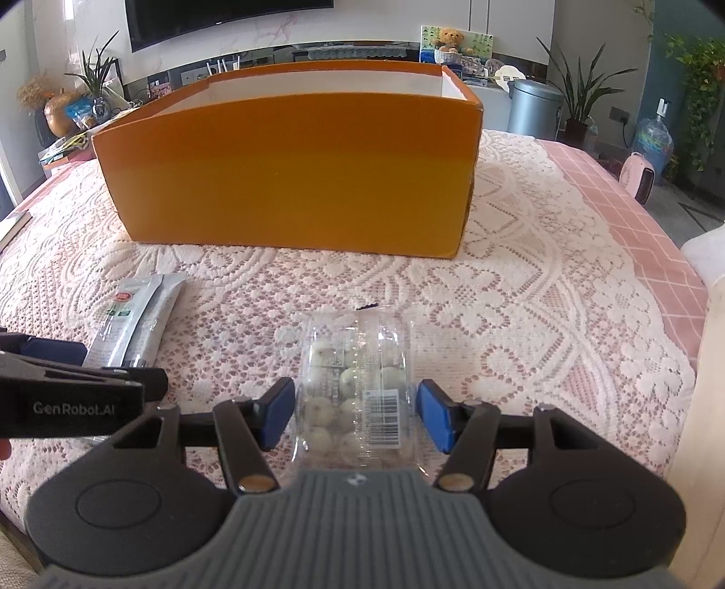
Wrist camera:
<question>Determine whether the spot at pixel x=526, y=121 or the spot at pixel x=103, y=387 is closer to the camera. Answer in a sentence.</question>
<answer>Looking at the spot at pixel x=526, y=121 and the spot at pixel x=103, y=387, what sits nearer the lens is the spot at pixel x=103, y=387.</answer>
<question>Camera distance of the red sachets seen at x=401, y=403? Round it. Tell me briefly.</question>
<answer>I can't see the red sachets here.</answer>
<question>What's the distance to the sachets seen at x=132, y=321 from the camera position? Round it. Answer in a sentence.</question>
<answer>Seen from the camera, the sachets seen at x=132, y=321 lie at a depth of 19 centimeters.</answer>
<question>Find any bin. Give the pixel, then the depth in cm.</question>
<answer>x=534, y=109, 117 centimeters</answer>
